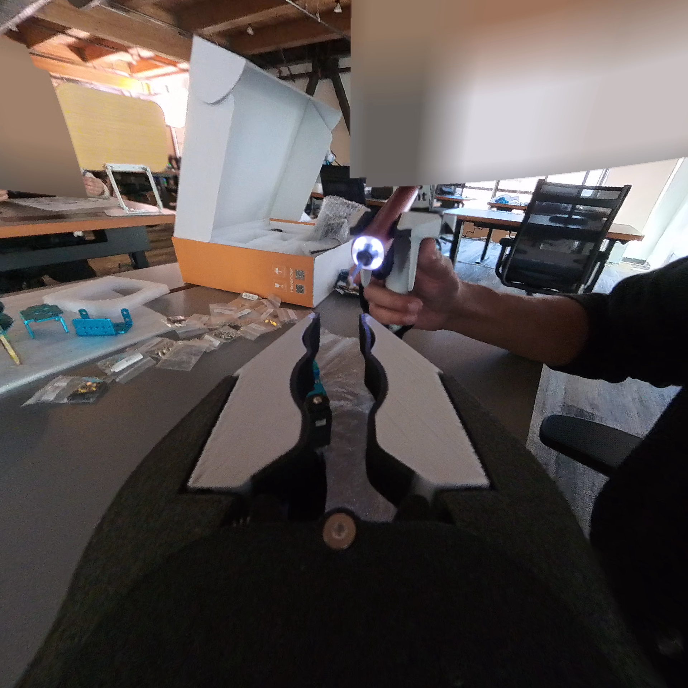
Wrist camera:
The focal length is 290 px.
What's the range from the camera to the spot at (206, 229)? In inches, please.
19.5 in

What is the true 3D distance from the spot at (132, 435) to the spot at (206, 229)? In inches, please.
14.7 in

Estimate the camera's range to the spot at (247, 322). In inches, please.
17.4 in

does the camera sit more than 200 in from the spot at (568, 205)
no

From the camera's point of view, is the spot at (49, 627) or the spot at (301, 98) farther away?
the spot at (301, 98)

